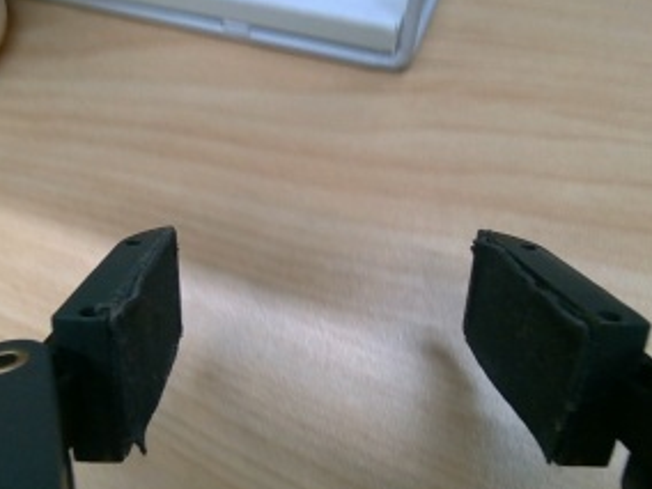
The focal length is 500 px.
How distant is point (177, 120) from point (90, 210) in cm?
4.0

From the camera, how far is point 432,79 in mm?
164

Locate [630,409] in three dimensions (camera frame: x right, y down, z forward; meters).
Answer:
(0.040, 0.022, 0.070)

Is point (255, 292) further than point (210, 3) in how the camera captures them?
No

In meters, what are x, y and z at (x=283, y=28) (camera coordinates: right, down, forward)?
(-0.014, -0.071, 0.163)

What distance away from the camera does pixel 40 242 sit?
129 millimetres

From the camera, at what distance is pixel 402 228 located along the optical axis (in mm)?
134

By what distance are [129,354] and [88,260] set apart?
0.223 ft

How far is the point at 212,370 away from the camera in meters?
0.11

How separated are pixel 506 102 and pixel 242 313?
0.10 metres

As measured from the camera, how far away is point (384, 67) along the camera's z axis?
0.16 meters

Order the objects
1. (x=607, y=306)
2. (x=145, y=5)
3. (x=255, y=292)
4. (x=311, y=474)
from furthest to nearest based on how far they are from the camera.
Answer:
(x=145, y=5) > (x=255, y=292) > (x=311, y=474) > (x=607, y=306)

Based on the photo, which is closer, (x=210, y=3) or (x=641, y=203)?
(x=641, y=203)

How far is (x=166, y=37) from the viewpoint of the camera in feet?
0.57

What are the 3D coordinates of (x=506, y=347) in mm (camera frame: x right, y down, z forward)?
(30, 17, 86)

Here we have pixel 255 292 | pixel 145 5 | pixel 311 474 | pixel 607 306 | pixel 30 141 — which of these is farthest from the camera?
pixel 145 5

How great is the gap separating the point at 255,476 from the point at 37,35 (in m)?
0.17

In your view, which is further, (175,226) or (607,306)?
(175,226)

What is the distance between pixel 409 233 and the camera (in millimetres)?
133

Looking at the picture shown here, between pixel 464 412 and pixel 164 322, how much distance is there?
0.07 m

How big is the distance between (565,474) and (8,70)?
0.20m

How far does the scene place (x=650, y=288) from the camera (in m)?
0.13

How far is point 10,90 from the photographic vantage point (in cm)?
15.9
